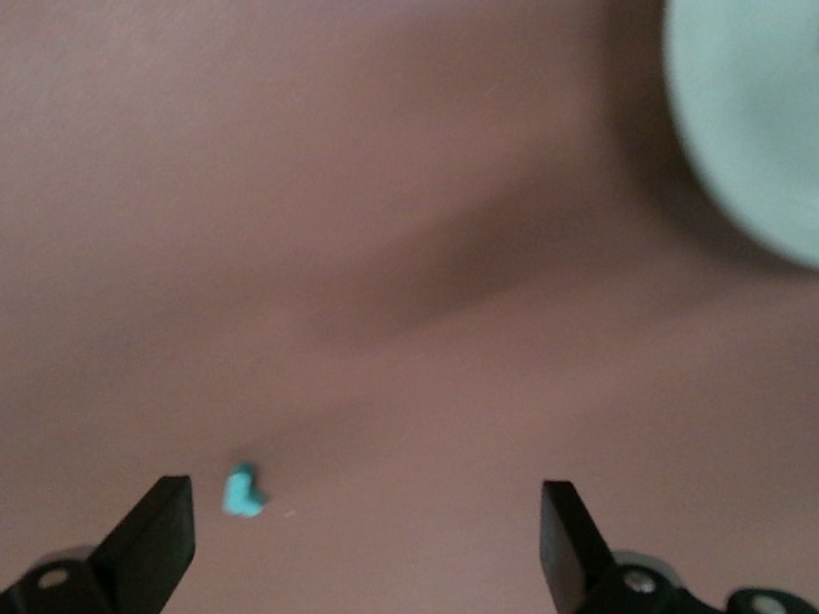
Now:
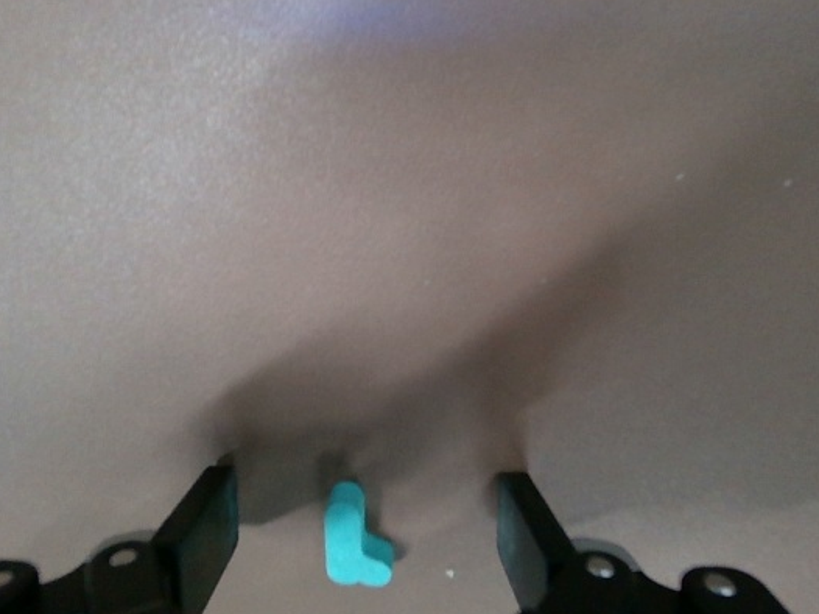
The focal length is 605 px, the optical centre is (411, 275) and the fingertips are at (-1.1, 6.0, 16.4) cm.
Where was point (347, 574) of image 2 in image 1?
[233, 509]
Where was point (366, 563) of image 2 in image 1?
[247, 503]
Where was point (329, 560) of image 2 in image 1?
[224, 501]
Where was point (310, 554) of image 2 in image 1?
[212, 497]
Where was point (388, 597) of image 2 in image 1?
[255, 523]
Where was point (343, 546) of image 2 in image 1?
[235, 495]
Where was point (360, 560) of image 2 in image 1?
[243, 502]
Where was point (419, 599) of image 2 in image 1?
[273, 525]
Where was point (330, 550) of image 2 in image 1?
[229, 496]
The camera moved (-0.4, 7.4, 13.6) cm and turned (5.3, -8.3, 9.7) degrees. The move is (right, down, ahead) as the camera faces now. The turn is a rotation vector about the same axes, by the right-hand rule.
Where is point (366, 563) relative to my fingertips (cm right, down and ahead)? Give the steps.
Match in image 1: (247, 503)
Lens distortion: small, but the parallax is too slight for a reliable depth
Depth ≈ 14.5 cm
Right of the camera = (x - centre x) × depth / focal length = (366 - 411) × 14.5 / 605 = -1.1 cm
Down from the camera = (y - centre y) × depth / focal length = (563 - 275) × 14.5 / 605 = 6.9 cm
From the fingertips = (right, down, depth) - fingertips = (-1.1, 6.9, 14.5) - (-1.1, 6.0, 16.4) = (0.0, 0.9, -1.9) cm
Between the fingers? yes
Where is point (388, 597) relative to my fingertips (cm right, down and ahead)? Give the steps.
Match in image 1: (255, 523)
Lens distortion: small
Corrected for the turn = (255, 523) rotated by (-5.3, 8.3, -9.7) degrees = (390, 601)
Parallax in y = 601 - 597 = 4 px, too small to triangulate
Depth ≈ 16.1 cm
Right of the camera = (x - centre x) × depth / focal length = (388 - 411) × 16.1 / 605 = -0.6 cm
Down from the camera = (y - centre y) × depth / focal length = (597 - 275) × 16.1 / 605 = 8.6 cm
From the fingertips = (right, down, depth) - fingertips = (-0.6, 8.6, 16.1) - (-1.1, 6.0, 16.4) = (0.5, 2.6, -0.3) cm
Between the fingers? no
